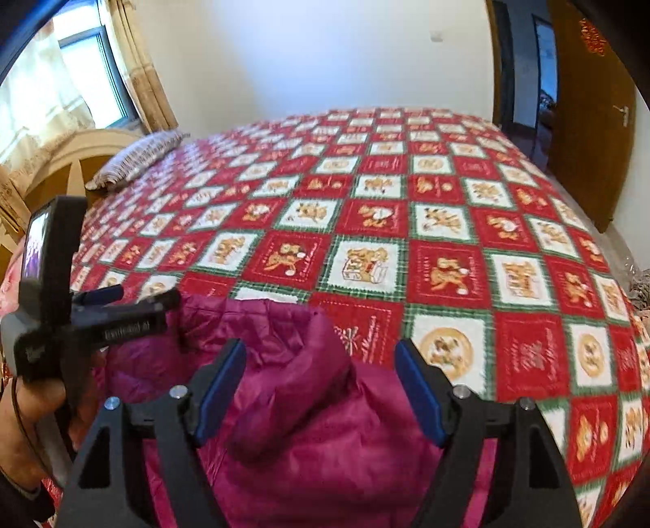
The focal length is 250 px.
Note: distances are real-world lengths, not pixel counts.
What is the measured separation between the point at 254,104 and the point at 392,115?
1.415 meters

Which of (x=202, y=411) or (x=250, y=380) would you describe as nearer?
(x=202, y=411)

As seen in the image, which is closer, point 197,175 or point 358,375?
point 358,375

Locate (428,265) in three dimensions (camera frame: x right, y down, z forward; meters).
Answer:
(0.124, -0.013, 0.259)

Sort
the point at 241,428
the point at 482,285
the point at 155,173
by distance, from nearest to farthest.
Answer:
the point at 241,428 → the point at 482,285 → the point at 155,173

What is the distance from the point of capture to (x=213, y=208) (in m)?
0.452

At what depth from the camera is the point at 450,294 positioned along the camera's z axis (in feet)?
0.750

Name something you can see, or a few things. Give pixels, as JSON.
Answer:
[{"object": "brown door", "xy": [589, 122]}, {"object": "curtained window", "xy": [81, 81]}]

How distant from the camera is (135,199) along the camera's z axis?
0.697m

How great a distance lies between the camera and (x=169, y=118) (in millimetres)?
1289

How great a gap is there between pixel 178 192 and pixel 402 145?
589mm

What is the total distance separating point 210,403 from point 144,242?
20.57 inches

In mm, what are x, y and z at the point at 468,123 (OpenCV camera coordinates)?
(494, -503, 588)

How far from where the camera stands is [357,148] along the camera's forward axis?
528 mm

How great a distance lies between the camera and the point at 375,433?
0.467ft

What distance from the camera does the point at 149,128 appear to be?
121.1cm

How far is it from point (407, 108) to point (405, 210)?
76.4 centimetres

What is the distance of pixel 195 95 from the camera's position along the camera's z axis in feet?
4.955
